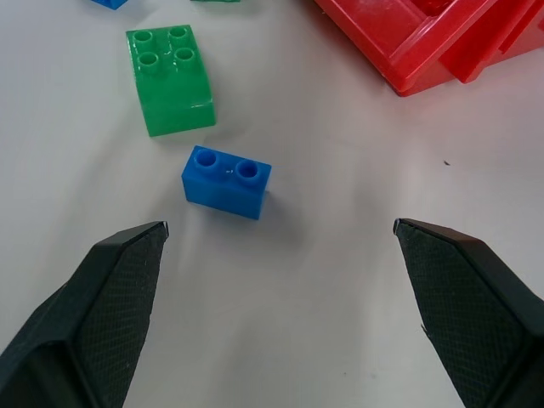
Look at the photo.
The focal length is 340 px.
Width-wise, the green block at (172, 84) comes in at 33 mm.
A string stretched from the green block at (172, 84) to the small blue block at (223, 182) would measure 59 mm.
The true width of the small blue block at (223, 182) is 33 mm.
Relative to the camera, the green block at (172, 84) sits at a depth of 157 mm.
